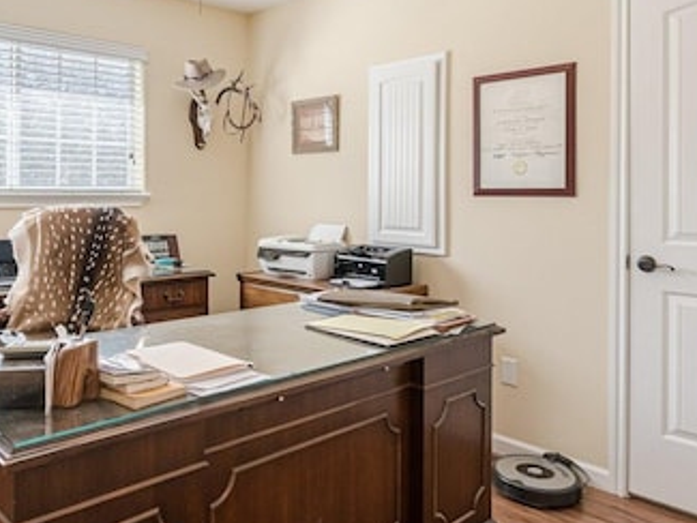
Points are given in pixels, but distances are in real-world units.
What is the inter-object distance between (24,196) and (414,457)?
8.46 ft

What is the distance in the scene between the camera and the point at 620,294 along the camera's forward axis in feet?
9.73

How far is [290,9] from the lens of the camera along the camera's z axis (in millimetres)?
4154

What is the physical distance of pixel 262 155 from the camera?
445 centimetres

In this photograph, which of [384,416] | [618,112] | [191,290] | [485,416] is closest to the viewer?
[384,416]

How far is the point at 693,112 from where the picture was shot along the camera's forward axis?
2704mm

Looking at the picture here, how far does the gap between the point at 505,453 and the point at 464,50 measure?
2.08m

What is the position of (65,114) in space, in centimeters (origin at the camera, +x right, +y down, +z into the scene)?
(-172, -89, 350)

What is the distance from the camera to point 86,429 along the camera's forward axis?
122 centimetres

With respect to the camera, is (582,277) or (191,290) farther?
(191,290)

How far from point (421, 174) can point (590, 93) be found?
3.12ft

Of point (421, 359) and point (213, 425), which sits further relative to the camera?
point (421, 359)

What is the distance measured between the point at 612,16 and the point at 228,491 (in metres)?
2.55

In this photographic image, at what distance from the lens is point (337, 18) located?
3.88 m

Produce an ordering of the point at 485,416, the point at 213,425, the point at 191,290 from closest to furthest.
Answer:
the point at 213,425 < the point at 485,416 < the point at 191,290

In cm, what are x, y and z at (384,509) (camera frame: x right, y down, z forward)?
(9, 75, 207)

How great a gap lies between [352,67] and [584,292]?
6.09 feet

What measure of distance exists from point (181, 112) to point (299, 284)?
59.8 inches

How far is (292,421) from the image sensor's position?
5.64ft

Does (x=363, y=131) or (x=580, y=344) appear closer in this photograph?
(x=580, y=344)

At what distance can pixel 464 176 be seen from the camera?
11.2 ft

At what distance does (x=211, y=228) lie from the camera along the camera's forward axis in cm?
438

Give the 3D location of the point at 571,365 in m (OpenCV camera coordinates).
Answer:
(1.00, 0.46, 3.15)
